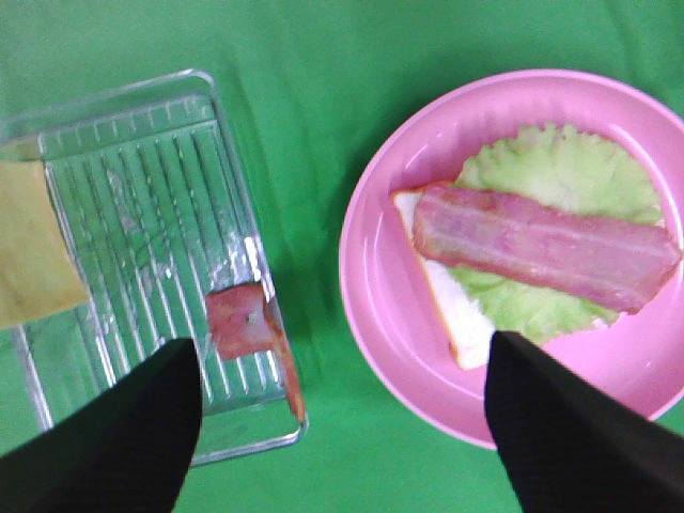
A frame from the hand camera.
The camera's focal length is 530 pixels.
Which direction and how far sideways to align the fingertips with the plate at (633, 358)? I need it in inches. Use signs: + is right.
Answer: +6.7
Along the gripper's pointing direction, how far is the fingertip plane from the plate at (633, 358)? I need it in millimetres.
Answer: 155
